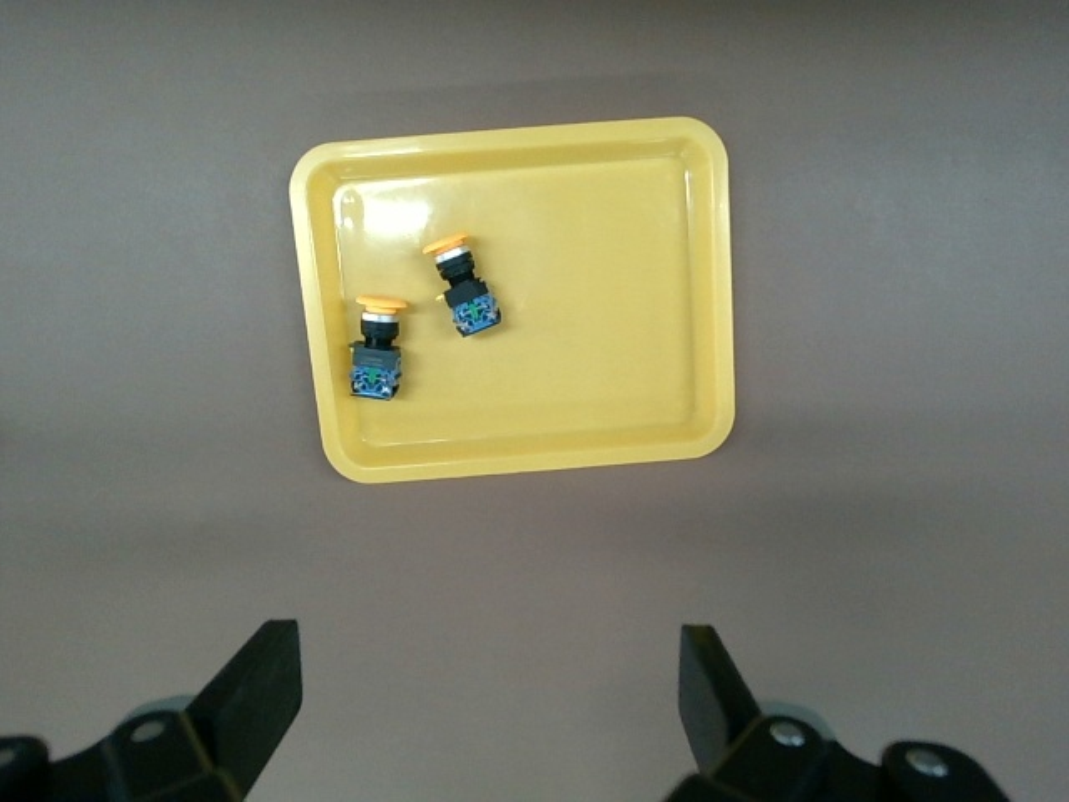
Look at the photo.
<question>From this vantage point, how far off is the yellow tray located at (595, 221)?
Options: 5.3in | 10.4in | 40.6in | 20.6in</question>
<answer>20.6in</answer>
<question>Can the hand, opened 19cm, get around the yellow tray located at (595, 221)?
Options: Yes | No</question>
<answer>No</answer>
